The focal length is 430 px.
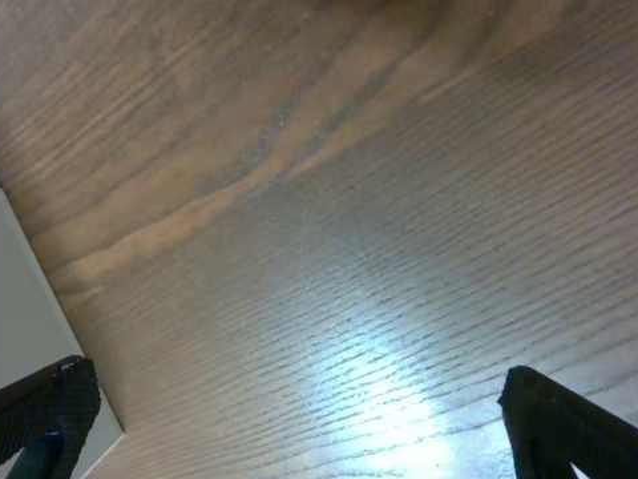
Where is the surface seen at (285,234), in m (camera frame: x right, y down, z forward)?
(-0.019, -0.003, 0.234)

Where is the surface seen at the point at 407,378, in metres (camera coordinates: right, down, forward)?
(0.048, 0.075, 0.237)

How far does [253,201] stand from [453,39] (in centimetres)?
12.5

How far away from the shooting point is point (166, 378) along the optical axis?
271 millimetres

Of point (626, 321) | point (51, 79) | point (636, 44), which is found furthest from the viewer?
point (51, 79)

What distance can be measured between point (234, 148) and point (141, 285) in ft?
0.343

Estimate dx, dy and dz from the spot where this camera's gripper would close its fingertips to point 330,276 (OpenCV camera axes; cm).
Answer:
(1.1, -1.5, 13.9)

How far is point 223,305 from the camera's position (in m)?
0.250

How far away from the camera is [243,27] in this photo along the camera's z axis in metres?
0.214

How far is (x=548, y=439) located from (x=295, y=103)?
0.180 metres

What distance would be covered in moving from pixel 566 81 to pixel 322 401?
0.203 m

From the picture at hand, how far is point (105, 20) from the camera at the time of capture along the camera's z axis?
0.228m

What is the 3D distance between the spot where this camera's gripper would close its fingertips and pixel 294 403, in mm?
172

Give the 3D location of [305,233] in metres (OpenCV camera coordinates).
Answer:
(-0.008, -0.003, 0.231)

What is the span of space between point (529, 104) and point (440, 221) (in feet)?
0.213

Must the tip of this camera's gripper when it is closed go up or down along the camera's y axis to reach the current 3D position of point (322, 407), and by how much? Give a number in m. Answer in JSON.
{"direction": "down", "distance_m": 0.064}

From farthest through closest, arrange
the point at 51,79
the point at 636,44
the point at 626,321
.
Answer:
the point at 51,79
the point at 626,321
the point at 636,44

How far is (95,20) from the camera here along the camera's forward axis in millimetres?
229

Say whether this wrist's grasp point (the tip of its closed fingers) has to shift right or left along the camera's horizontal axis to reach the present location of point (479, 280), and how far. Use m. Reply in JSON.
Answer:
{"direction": "right", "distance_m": 0.084}

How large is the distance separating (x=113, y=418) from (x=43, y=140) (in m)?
0.186

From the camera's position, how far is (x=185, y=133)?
0.233 metres

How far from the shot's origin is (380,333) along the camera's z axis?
0.235 metres

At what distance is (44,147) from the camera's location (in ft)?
0.829

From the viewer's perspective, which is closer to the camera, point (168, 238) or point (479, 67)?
point (479, 67)

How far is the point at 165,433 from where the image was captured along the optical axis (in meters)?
0.281

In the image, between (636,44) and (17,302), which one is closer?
(636,44)
